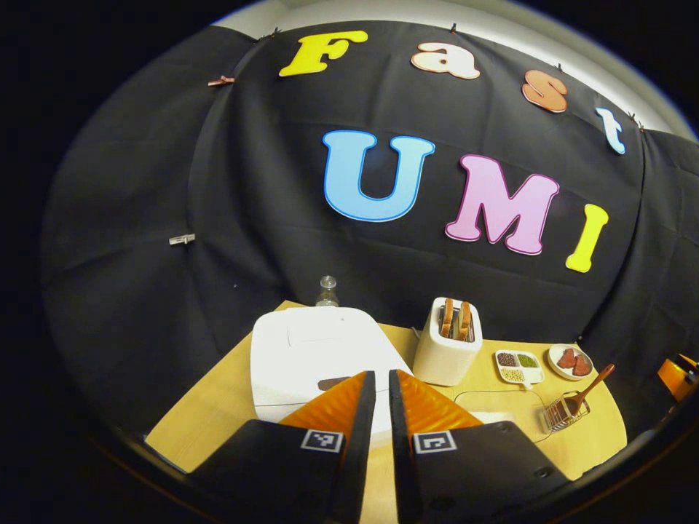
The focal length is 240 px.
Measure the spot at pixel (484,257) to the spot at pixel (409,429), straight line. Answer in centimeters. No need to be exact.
67 cm.
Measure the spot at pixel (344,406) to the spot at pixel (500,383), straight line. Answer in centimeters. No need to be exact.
57 cm.
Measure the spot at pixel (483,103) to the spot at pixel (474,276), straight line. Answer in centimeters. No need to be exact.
64 cm.
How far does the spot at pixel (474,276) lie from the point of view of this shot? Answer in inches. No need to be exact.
25 in.
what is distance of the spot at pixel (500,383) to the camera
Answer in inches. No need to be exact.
17 in.
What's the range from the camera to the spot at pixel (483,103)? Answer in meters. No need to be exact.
0.46 m.
